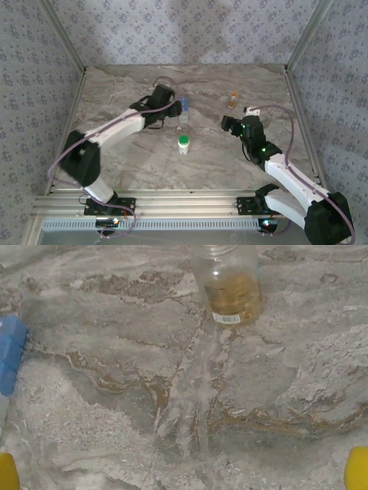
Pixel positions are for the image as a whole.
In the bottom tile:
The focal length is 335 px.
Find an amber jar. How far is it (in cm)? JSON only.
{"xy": [226, 263], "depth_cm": 23.1}
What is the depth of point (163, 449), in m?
0.25
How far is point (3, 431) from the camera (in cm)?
30.1
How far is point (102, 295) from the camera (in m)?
0.36
